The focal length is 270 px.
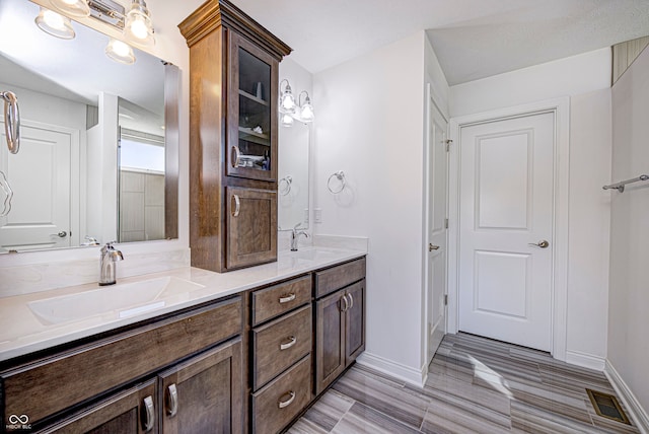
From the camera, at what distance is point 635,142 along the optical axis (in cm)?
166

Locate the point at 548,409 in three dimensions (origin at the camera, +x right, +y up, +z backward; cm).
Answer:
(136, -117, -163)

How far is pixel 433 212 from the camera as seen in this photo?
2135mm

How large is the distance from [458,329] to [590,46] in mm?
2555

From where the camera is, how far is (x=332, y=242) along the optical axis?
229 centimetres

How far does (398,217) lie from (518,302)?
1.48 m

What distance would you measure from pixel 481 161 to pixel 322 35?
1.81 meters

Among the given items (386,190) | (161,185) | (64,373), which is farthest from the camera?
(386,190)

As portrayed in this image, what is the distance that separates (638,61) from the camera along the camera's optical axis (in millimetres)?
1638

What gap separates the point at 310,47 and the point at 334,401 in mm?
2474

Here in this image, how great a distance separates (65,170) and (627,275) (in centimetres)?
313

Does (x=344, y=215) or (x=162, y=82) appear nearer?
(x=162, y=82)

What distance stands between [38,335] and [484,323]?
118 inches

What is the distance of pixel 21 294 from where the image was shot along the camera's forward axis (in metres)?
1.03

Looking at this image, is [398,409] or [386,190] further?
[386,190]

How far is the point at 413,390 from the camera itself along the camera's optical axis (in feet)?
5.89

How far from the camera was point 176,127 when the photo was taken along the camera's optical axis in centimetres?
152

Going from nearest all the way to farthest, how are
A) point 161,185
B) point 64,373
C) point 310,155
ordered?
point 64,373 → point 161,185 → point 310,155

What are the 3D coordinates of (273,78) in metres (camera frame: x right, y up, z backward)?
(-0.32, 0.87, -1.68)

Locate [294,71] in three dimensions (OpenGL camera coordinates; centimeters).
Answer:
(-25, 121, -224)

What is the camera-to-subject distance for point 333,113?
2295mm

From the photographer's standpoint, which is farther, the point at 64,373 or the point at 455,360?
the point at 455,360

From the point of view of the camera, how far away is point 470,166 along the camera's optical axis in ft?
8.57
